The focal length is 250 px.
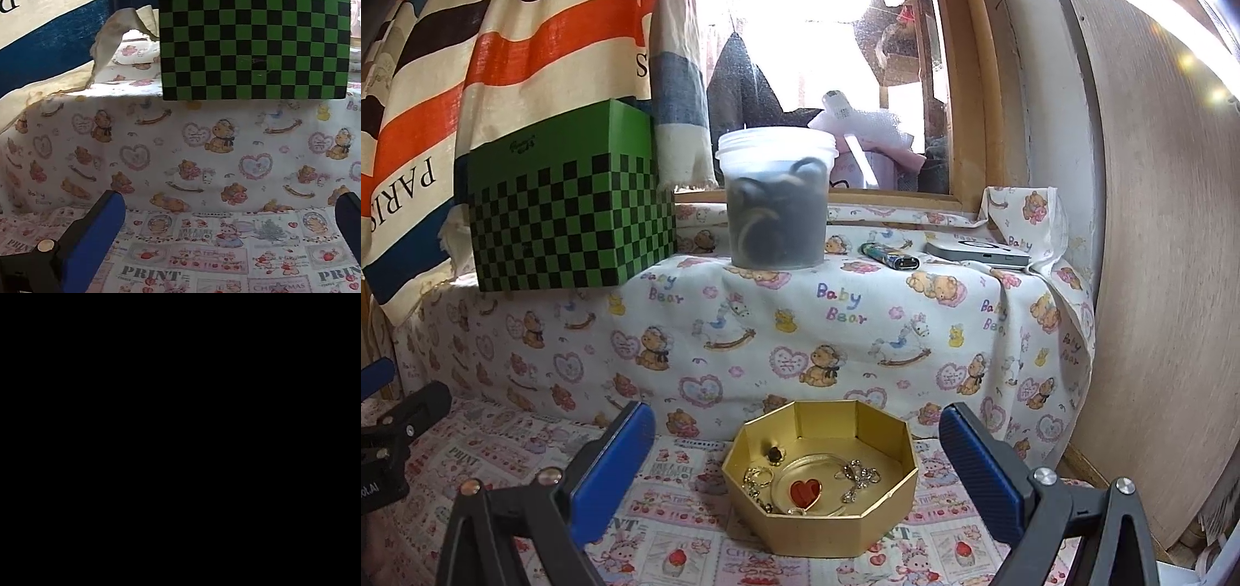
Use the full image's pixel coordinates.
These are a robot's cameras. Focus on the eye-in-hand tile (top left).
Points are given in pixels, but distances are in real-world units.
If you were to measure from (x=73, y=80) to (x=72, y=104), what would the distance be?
31mm

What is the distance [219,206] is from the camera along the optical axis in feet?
0.93

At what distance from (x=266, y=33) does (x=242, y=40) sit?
2.1cm

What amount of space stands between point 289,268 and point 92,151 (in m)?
0.24

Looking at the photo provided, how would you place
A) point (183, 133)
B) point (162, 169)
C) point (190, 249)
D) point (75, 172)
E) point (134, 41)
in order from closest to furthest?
point (190, 249), point (183, 133), point (162, 169), point (75, 172), point (134, 41)

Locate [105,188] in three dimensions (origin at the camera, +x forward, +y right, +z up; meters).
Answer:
(0.300, -0.095, -0.053)

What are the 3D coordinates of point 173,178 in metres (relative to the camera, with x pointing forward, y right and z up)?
(0.276, -0.008, -0.035)

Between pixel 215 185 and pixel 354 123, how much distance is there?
170 mm

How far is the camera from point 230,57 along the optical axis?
197 mm

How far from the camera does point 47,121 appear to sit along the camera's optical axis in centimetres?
27.8

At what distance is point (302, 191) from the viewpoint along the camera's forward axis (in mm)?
263

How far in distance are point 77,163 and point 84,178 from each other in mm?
21

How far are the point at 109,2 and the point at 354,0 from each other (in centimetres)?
43.5

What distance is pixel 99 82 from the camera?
342 millimetres

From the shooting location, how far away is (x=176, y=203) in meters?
0.29

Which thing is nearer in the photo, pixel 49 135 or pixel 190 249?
pixel 190 249

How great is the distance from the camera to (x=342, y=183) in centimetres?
24.7

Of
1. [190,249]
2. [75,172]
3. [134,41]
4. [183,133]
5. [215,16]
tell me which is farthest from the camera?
[134,41]

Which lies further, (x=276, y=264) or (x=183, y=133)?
(x=183, y=133)

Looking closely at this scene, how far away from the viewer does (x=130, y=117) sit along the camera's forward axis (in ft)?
0.85

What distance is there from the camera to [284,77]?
196mm

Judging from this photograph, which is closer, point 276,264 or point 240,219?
point 276,264

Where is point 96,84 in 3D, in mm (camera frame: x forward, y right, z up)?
(321, -117, 81)
